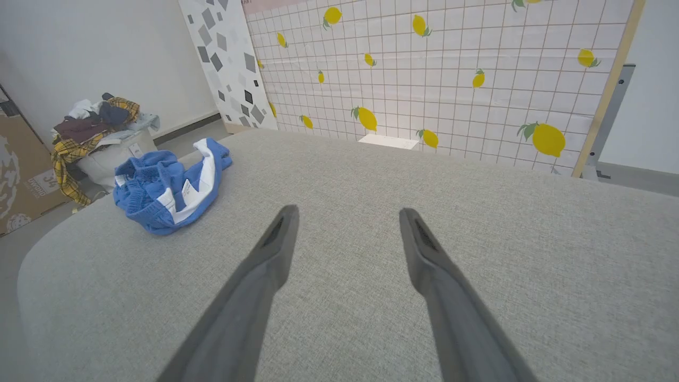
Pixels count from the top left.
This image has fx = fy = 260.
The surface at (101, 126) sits 44.9in from the camera.
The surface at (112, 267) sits 11.5in from the camera.
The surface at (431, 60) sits 30.3in from the camera.
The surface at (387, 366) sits 6.6in from the camera.
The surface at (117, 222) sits 14.5in from the camera.
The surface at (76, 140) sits 43.0in from the camera.
